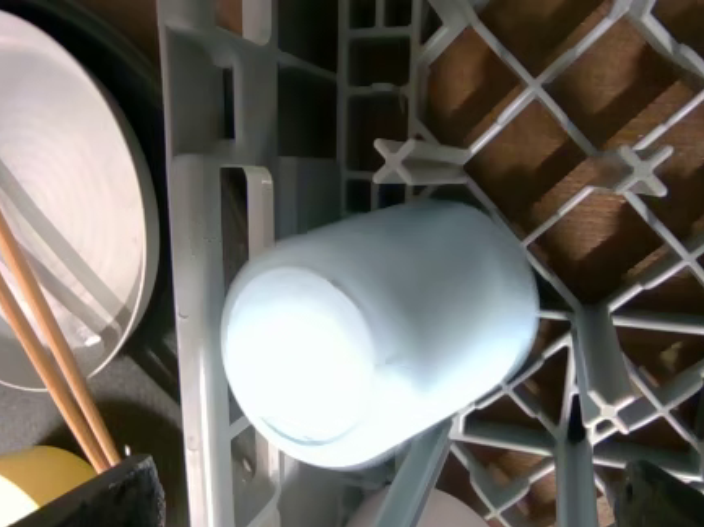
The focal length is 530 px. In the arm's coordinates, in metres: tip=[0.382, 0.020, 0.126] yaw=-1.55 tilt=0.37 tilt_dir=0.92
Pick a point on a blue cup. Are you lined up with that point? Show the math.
Blue cup: pixel (378, 340)
Going straight down, the gripper lands at: (420, 412)
Offset right in the image ≈ -0.009 m
Offset up in the image ≈ 0.018 m
Image right, in the arm's axes = (cos(yaw), sin(yaw)) = (cos(-1.55), sin(-1.55)) = (0.021, -1.000)
Image up, in the arm's axes = (-sin(yaw), cos(yaw)) = (1.000, 0.021)
Move = offset right × image right + offset up × image up = -0.009 × (0.021, -1.000) + 0.018 × (1.000, 0.021) = (0.018, 0.009) m
Goal = tip + move = (0.382, 0.020) + (0.018, 0.009) = (0.400, 0.029) m
Length of the move = √(0.018² + 0.009²) = 0.02012 m
Lined up (within 0.02 m)? 0.02012 ≥ 0.02, so no
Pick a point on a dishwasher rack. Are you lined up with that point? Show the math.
Dishwasher rack: pixel (197, 244)
Going straight down, the gripper lands at: (420, 412)
Offset right in the image ≈ -0.060 m
Offset up in the image ≈ 0.037 m
Image right, in the arm's axes = (cos(yaw), sin(yaw)) = (cos(-1.55), sin(-1.55)) = (0.021, -1.000)
Image up, in the arm's axes = (-sin(yaw), cos(yaw)) = (1.000, 0.021)
Move = offset right × image right + offset up × image up = -0.060 × (0.021, -1.000) + 0.037 × (1.000, 0.021) = (0.036, 0.061) m
Goal = tip + move = (0.382, 0.020) + (0.036, 0.061) = (0.418, 0.081) m
Length of the move = √(0.036² + 0.061²) = 0.071 m
Lined up (within 0.02 m)? 0.071 ≥ 0.02, so no
